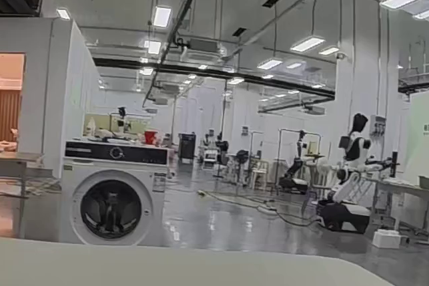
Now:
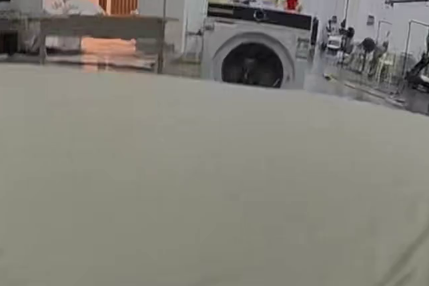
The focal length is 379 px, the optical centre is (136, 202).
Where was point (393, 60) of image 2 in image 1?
[266, 168]
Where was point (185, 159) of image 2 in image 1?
out of view
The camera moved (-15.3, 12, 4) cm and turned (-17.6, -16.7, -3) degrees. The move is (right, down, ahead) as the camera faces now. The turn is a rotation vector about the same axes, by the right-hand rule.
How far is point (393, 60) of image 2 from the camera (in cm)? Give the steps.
Same point in image 1: (266, 168)
Lens distortion: too large to triangulate
Depth ≈ 610.6 cm
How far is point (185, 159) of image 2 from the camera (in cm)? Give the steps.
Same point in image 1: out of view, so can't triangulate
Depth ≈ 45.8 cm
